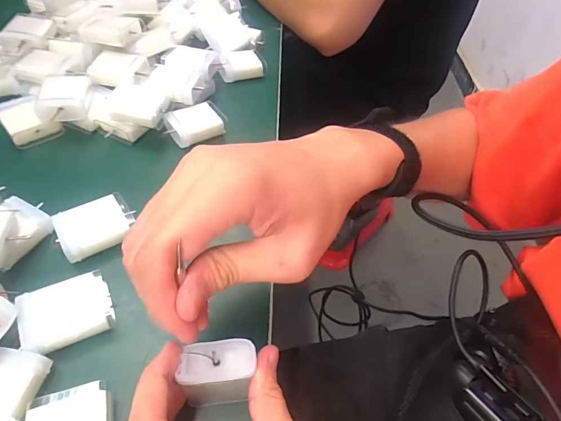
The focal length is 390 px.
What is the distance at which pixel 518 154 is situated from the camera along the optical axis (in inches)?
11.86

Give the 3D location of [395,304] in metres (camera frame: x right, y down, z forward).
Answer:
(0.326, 0.264, 1.079)

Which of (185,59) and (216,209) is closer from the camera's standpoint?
(216,209)

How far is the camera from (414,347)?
1.401 feet

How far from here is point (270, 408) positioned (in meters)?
0.195

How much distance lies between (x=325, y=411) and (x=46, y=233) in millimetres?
316

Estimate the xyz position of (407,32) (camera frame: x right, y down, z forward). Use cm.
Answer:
(21.3, -29.8, 63.8)

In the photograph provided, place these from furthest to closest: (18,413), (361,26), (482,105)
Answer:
(361,26) → (482,105) → (18,413)

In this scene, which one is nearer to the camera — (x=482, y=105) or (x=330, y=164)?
(x=330, y=164)

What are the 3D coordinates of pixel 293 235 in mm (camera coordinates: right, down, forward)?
(7, 12, 183)

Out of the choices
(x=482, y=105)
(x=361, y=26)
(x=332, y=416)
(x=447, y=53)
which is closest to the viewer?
(x=482, y=105)

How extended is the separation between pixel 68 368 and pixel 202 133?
8.76 inches

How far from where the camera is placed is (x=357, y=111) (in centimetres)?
79.8

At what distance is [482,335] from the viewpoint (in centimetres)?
35.3

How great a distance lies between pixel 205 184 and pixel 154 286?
0.153 feet

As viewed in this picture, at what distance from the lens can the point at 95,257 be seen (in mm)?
293

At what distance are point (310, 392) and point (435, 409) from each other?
0.139 meters

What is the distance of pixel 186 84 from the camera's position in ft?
1.300

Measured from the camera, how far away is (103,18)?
1.373 feet

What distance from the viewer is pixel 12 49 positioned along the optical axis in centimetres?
43.8

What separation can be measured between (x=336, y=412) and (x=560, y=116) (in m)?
0.341

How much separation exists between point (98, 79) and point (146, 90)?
0.056m

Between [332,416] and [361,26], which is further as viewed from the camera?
[361,26]
